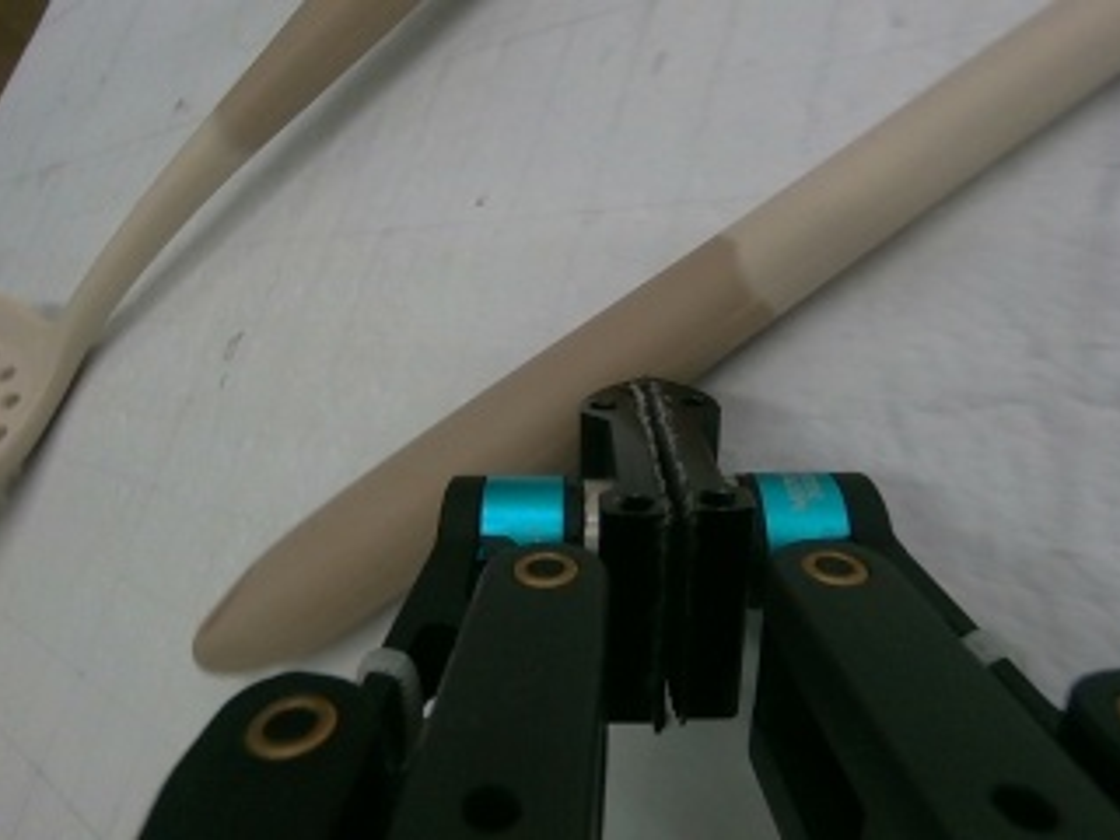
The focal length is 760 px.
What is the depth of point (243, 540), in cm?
16.6
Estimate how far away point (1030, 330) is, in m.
0.090
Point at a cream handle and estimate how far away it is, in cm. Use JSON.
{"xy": [344, 561], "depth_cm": 11.6}
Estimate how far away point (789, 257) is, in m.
0.103
